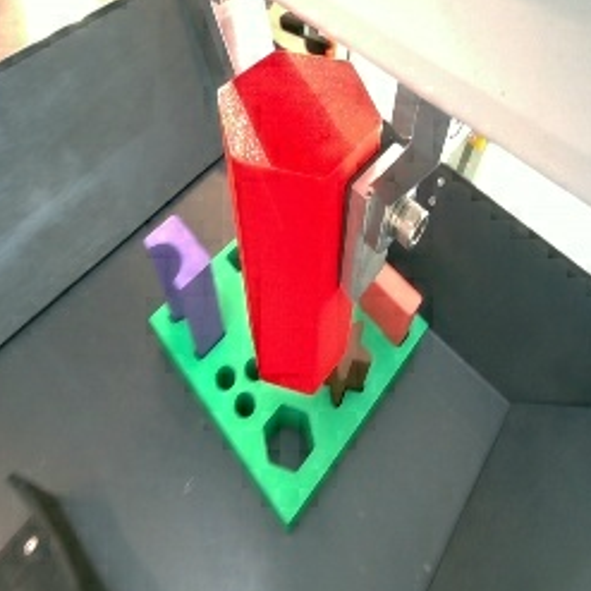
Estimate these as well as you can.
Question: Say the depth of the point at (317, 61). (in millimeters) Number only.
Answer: 124

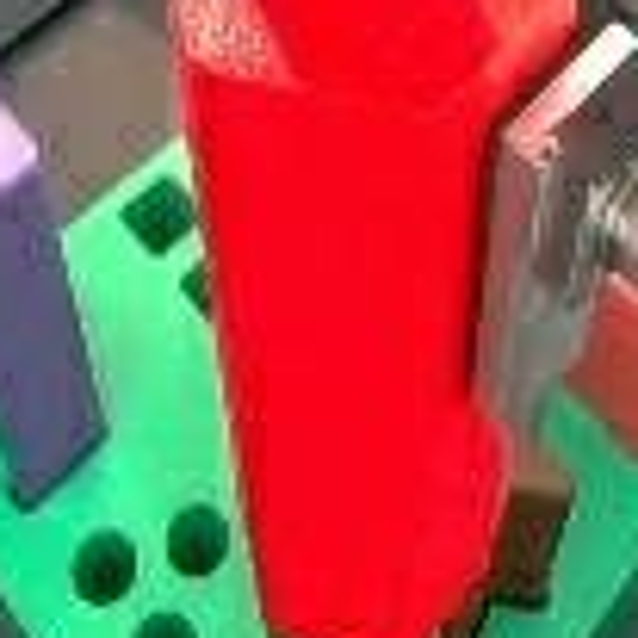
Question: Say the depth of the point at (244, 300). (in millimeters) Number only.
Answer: 130

